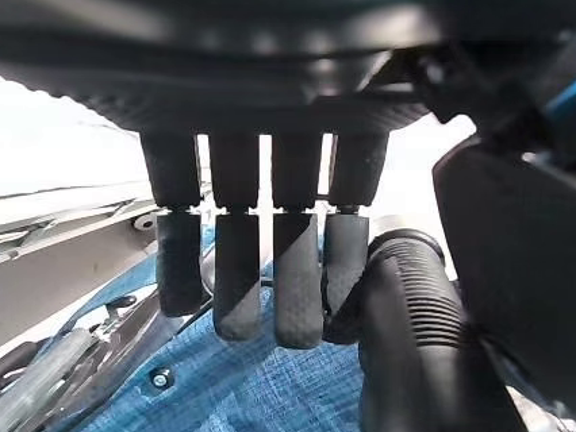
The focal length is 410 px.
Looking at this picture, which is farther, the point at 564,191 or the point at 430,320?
the point at 430,320

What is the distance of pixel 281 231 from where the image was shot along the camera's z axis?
129mm

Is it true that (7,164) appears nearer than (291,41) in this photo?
No

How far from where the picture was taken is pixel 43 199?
0.290 metres

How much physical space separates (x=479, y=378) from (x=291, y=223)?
0.074m

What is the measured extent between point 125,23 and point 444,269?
0.090 meters

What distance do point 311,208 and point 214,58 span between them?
7.2 cm

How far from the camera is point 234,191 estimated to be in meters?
0.125

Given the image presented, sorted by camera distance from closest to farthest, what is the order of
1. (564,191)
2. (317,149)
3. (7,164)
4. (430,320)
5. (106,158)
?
1. (564,191)
2. (430,320)
3. (317,149)
4. (7,164)
5. (106,158)

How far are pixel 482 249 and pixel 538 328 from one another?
0.048ft

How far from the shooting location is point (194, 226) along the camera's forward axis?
12.8 cm

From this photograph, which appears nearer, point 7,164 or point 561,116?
point 561,116

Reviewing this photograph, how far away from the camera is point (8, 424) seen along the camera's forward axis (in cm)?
23.0

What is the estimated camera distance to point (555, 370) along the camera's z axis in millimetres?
61

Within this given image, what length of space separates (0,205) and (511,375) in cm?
28.9

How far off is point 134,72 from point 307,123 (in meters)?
0.042

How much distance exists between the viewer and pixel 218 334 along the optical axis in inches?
4.81

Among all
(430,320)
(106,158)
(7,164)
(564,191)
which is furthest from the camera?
(106,158)

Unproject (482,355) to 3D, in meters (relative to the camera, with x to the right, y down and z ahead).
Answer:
(0.036, 0.026, 0.074)

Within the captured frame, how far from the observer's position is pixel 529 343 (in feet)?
0.210

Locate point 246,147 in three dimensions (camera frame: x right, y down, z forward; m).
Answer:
(-0.012, -0.019, 0.117)

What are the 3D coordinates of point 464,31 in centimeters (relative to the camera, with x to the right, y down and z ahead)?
(2.6, -2.7, 6.6)

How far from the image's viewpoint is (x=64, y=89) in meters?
0.071
